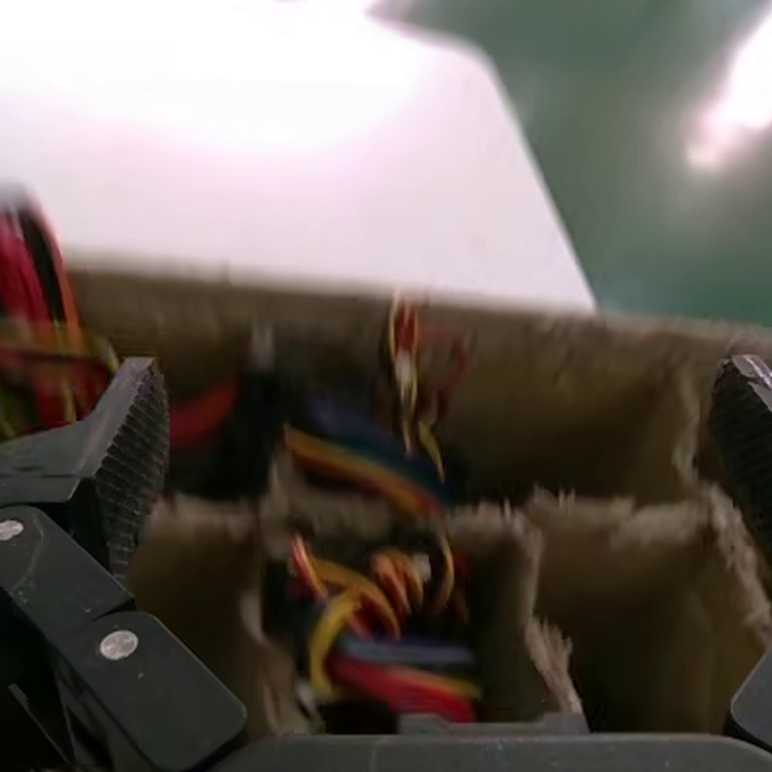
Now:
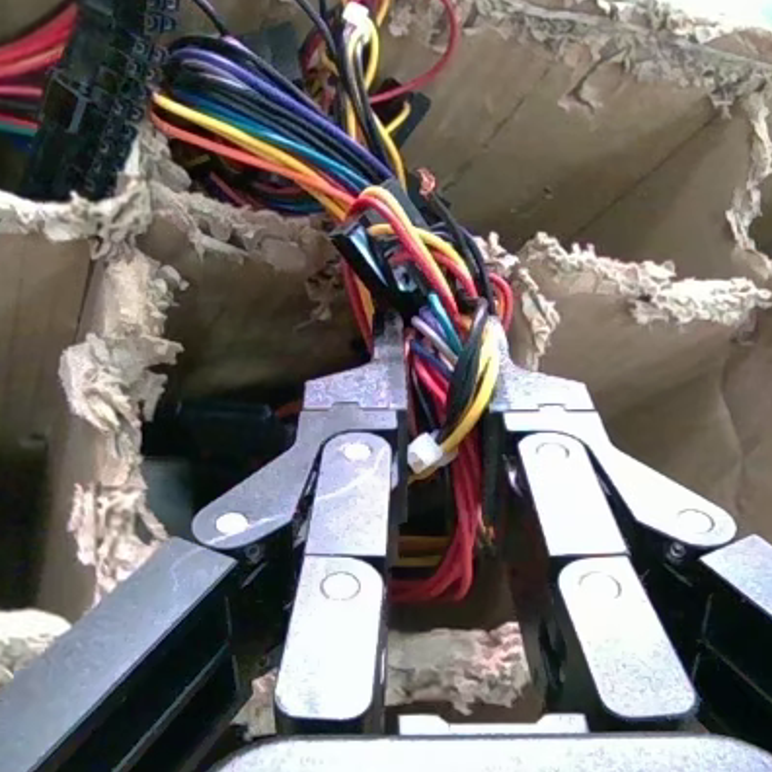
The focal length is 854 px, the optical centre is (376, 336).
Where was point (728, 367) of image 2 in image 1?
[691, 569]
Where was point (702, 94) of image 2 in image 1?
[640, 376]
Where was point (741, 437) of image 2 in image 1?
[710, 621]
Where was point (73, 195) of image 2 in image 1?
[242, 502]
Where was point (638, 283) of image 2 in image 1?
[609, 516]
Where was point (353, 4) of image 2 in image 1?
[397, 361]
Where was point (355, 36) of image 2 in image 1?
[401, 381]
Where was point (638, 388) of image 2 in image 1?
[631, 592]
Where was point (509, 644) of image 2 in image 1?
out of view
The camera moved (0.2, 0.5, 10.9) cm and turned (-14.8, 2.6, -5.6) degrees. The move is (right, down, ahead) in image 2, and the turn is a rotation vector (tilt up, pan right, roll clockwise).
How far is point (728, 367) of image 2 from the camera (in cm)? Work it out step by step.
Same point in image 1: (691, 569)
Lens distortion: small
With the camera's turn undone = (691, 569) rotated by (14.8, -2.6, 5.6) degrees = (624, 367)
Shift in x = 624 - 728 = -104 px
Pixels from centre = 624 - 376 = 248 px
Depth = (focal length · move right - pixels from centre · move ahead) / shift = (854 · 0.2 - 248 · 10.9) / (-104) = (170.8 - 2703.2) / (-104) = -2532.4 / (-104) = 24.4 cm
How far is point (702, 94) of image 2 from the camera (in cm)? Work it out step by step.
Same point in image 1: (640, 376)
Lens distortion: small
With the camera's turn undone = (640, 376) rotated by (14.8, -2.6, 5.6) degrees = (608, 178)
Shift in x = 608 - 702 = -94 px
Pixels from centre = 608 - 376 = 232 px
Depth = (focal length · move right - pixels from centre · move ahead) / shift = (854 · 0.2 - 232 · 10.9) / (-94) = (170.8 - 2528.8) / (-94) = -2358 / (-94) = 25.1 cm
